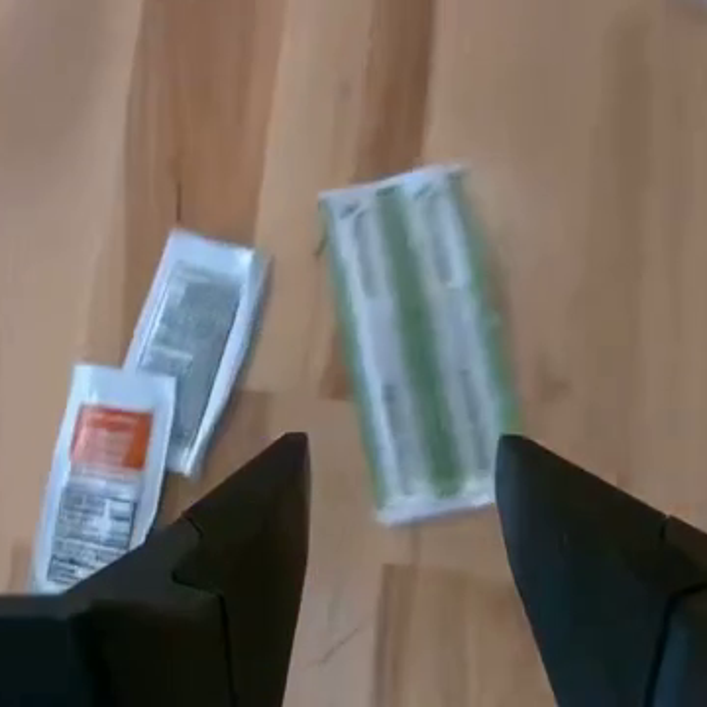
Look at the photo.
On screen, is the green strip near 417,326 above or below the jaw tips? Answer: above
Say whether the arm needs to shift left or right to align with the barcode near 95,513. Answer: left
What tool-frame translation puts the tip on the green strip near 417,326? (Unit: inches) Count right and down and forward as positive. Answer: 0.3, -0.2, 2.6
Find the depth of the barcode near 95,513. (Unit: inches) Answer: 6.7
